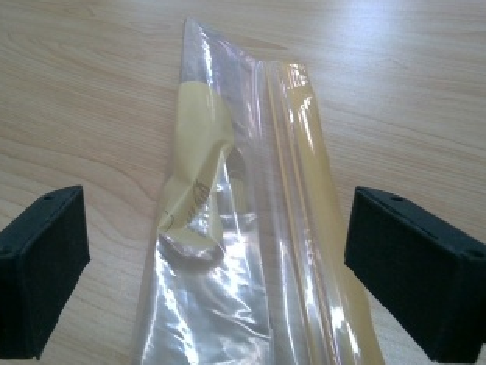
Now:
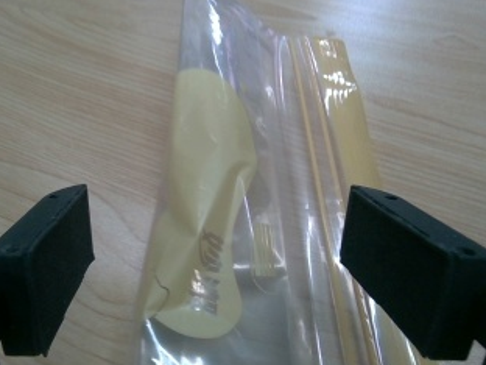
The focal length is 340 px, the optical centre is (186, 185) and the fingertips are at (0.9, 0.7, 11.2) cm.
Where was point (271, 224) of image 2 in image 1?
[244, 183]
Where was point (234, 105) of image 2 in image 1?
[219, 104]
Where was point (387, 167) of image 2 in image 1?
[333, 150]
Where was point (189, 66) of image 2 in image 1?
[187, 80]
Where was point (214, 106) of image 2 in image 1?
[204, 105]
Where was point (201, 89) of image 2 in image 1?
[195, 94]
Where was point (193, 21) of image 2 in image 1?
[190, 49]
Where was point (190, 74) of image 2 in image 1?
[188, 84]
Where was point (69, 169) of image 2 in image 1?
[100, 155]
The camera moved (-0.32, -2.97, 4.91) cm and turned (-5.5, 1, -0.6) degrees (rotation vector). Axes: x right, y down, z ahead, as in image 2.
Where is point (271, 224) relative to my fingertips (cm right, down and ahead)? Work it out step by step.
Same point in image 1: (244, 183)
Lens distortion: small
With the camera's turn undone = (244, 183) rotated by (5.5, -1, 0.6) degrees = (238, 151)
Shift in y = 151 - 224 = -73 px
Pixels from centre = 151 - 185 = -34 px
Depth = (focal length * move down - pixels from centre * move ahead) / shift = (340 * (-2.97) - (-34) * 4.91) / (-73) = (-1009.8 - (-166.94)) / (-73) = -842.86 / (-73) = 11.5 cm
Right of the camera = (x - centre x) * depth / focal length = (271 - 186) * 11.5 / 340 = 2.9 cm
Down from the camera = (y - centre y) * depth / focal length = (224 - 185) * 11.5 / 340 = 1.3 cm
Offset = (right, down, depth) - fingertips = (2.9, 1.3, 11.5) - (0.9, 0.7, 11.2) = (2.0, 0.6, 0.3) cm
Between the fingers? yes
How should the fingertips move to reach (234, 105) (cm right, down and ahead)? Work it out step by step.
Same point in image 1: (219, 104)
Lens distortion: small
With the camera's turn undone = (219, 104) rotated by (5.5, -1, 0.6) degrees = (215, 69)
Shift in y = 69 - 105 = -36 px
Pixels from centre = 69 - 185 = -116 px
Depth = (focal length * move down - pixels from centre * move ahead) / shift = (340 * (-2.97) - (-116) * 4.91) / (-36) = (-1009.8 - (-569.56)) / (-36) = -440.24 / (-36) = 12.2 cm
Right of the camera = (x - centre x) * depth / focal length = (234 - 186) * 12.2 / 340 = 1.7 cm
Down from the camera = (y - centre y) * depth / focal length = (105 - 185) * 12.2 / 340 = -2.9 cm
Offset = (right, down, depth) - fingertips = (1.7, -2.9, 12.2) - (0.9, 0.7, 11.2) = (0.8, -3.6, 1.0) cm
Between the fingers? no
